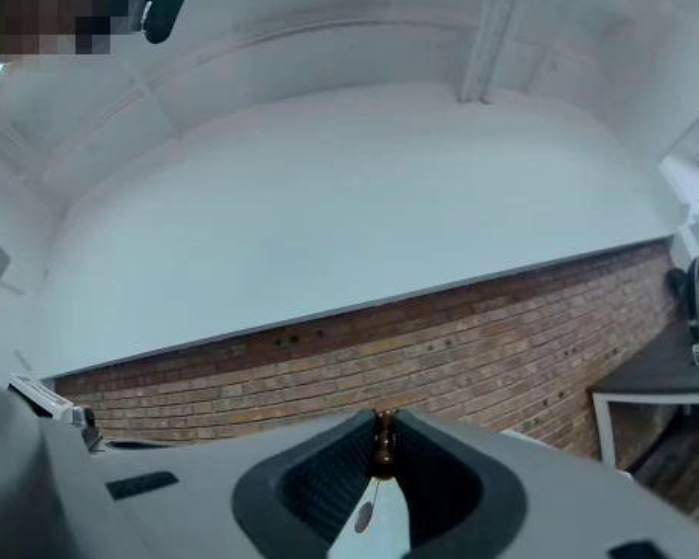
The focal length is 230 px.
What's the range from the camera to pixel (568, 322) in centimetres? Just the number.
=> 82.5
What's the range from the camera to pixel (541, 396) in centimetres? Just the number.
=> 72.5
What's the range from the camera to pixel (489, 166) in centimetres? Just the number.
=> 105.5
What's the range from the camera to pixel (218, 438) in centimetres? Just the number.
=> 83.4
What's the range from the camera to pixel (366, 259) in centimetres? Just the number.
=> 91.7
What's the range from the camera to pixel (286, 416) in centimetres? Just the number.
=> 84.7
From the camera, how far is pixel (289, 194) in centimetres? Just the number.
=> 109.7
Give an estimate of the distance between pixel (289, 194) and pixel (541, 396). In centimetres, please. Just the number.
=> 153.2
